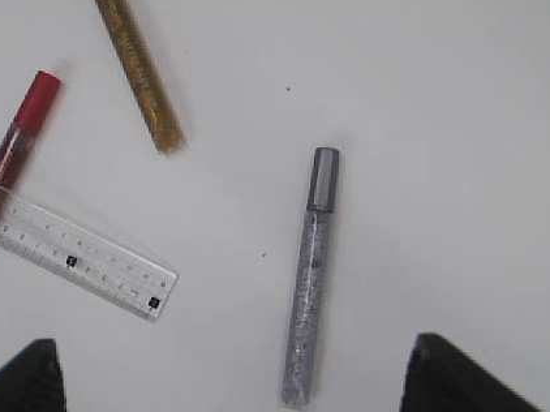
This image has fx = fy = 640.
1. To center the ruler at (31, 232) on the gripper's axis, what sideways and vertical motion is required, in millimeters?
left 103 mm, down 76 mm
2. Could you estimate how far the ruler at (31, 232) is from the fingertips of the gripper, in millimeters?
250 mm
